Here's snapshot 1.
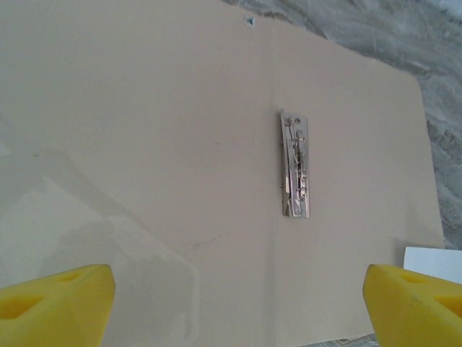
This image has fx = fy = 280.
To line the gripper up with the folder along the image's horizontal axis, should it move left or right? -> Left
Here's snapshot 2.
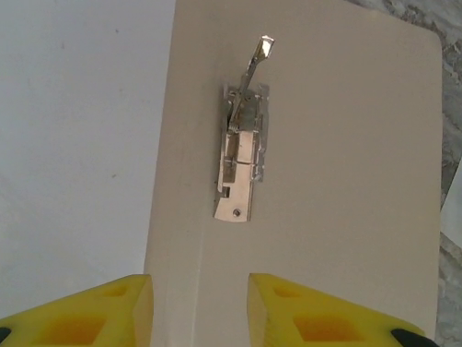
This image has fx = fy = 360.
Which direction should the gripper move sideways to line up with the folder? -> Right
